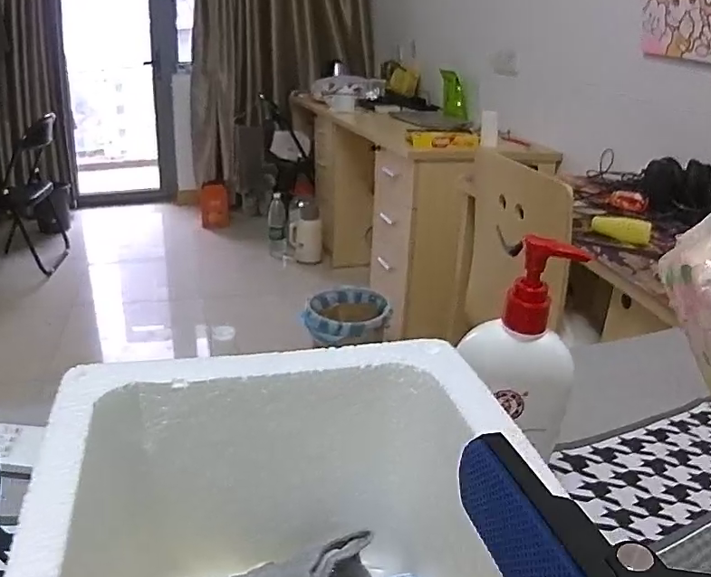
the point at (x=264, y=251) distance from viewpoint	2830 millimeters
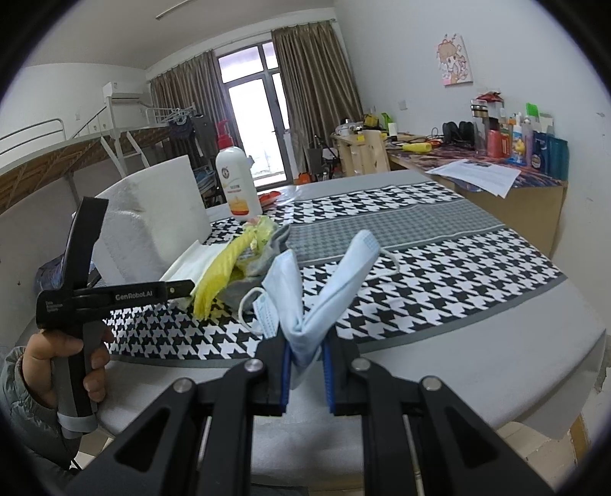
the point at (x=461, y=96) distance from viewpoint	835 millimeters
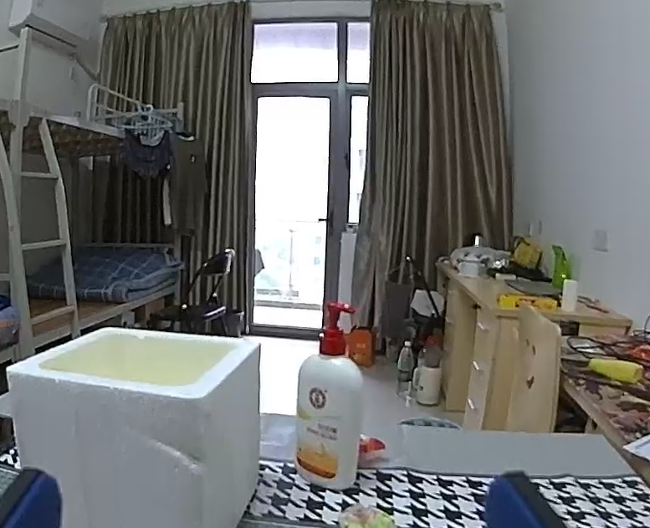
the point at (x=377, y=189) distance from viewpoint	3776 millimeters
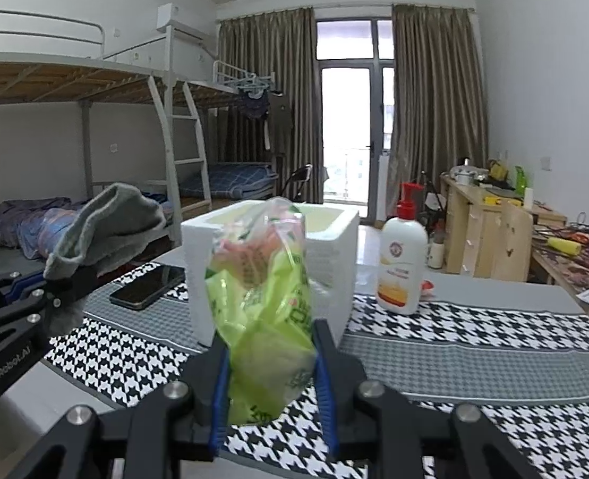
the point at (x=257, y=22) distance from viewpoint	3545 millimeters
